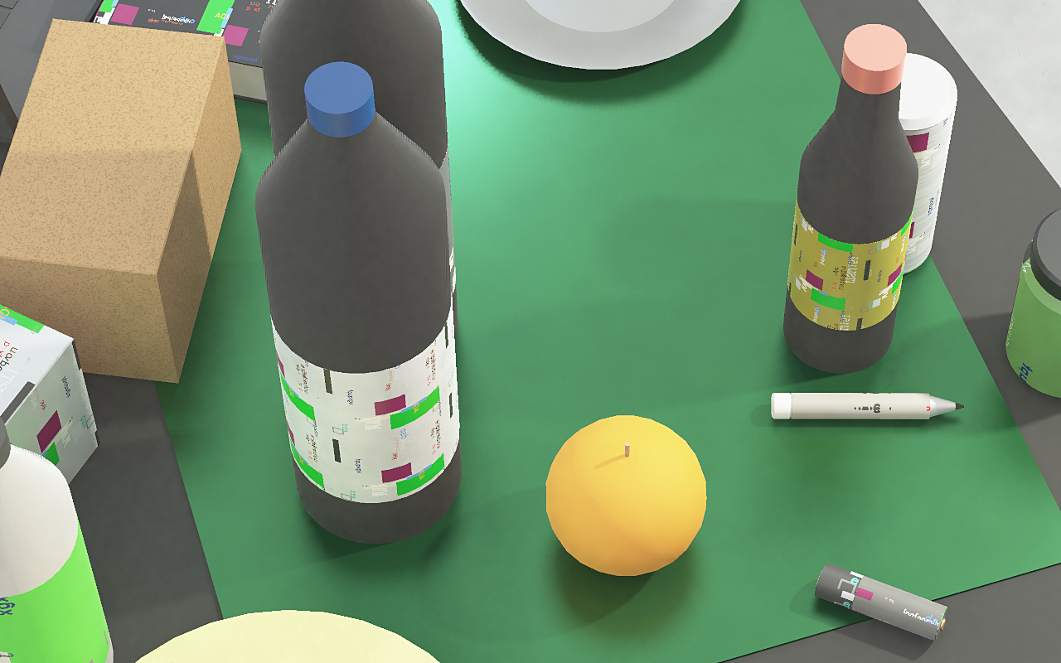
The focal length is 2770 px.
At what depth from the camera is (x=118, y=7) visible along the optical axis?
1615 mm

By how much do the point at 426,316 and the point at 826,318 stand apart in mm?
259

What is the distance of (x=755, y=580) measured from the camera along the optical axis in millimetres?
1423

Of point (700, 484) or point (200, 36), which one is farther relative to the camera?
point (200, 36)

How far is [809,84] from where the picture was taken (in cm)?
161.8

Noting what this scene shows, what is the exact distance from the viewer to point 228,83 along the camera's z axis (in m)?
1.538

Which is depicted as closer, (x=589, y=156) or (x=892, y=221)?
(x=892, y=221)

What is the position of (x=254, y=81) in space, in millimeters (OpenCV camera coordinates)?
(-160, -145, 1603)

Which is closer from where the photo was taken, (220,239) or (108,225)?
(108,225)

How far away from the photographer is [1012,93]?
2.651 m

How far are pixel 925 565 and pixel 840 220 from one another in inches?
7.32

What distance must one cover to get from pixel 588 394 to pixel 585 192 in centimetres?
13.9

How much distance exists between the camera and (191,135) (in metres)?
1.472

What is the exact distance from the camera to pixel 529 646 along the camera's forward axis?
140.2 cm

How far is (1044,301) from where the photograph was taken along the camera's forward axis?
143.0cm

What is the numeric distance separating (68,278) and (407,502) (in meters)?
0.211

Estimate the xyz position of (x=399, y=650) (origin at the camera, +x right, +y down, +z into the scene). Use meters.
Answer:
(-0.066, 0.160, 1.383)
